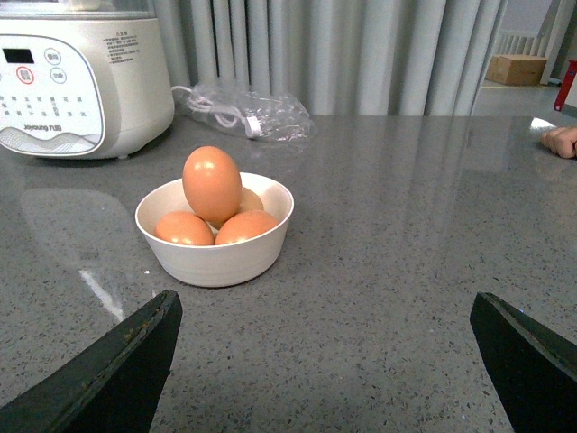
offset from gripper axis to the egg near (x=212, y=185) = 6.2 centimetres to the left and 3.5 centimetres down
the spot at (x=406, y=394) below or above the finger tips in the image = below
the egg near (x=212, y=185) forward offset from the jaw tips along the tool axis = 15.5 centimetres
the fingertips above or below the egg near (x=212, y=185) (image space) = below
